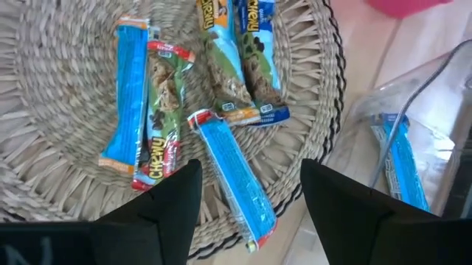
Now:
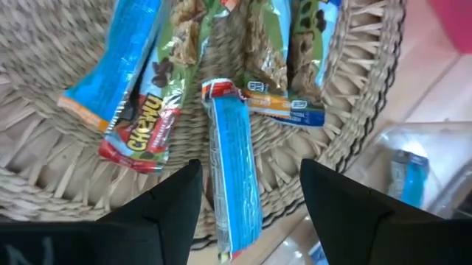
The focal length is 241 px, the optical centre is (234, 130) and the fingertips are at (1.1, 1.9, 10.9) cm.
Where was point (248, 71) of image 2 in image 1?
[219, 98]
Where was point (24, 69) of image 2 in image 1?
[74, 149]
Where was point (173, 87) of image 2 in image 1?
[168, 127]
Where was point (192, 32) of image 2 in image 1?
[169, 86]
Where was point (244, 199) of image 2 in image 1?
[250, 194]
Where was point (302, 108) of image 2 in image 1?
[270, 110]
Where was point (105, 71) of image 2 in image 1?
[121, 131]
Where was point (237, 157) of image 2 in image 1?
[231, 162]
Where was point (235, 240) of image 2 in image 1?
[254, 228]
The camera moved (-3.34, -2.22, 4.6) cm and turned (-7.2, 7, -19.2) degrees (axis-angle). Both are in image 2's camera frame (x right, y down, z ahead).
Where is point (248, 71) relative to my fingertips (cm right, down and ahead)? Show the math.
Same point in image 1: (219, 98)
Lens distortion: small
With the camera's turn undone = (219, 98) rotated by (7.2, -7, 19.2) degrees = (206, 58)
Disparity in x = 206 - 248 = -42 px
Pixels from centre = 206 - 234 = -28 px
Depth = (focal length * move right - pixels from centre * move ahead) / disparity = (241 * (-3.34) - (-28) * 4.6) / (-42) = (-804.94 - (-128.8)) / (-42) = -676.14 / (-42) = 16.1 cm
Right of the camera = (x - centre x) * depth / focal length = (248 - 234) * 16.1 / 241 = 0.9 cm
Down from the camera = (y - centre y) * depth / focal length = (71 - 130) * 16.1 / 241 = -3.9 cm
Offset = (right, down, depth) - fingertips = (0.9, -3.9, 16.1) - (1.1, 1.9, 10.9) = (-0.2, -5.8, 5.2) cm
Between the fingers? no
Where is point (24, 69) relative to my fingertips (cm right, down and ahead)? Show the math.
Same point in image 1: (74, 149)
Lens distortion: small, but the point shifts too little to triangulate reliably
Depth ≈ 13.8 cm
Right of the camera ≈ -12.2 cm
Down from the camera ≈ -3.5 cm
Offset = (right, down, depth) - fingertips = (-12.2, -3.5, 13.8) - (1.1, 1.9, 10.9) = (-13.3, -5.4, 2.9) cm
Between the fingers? no
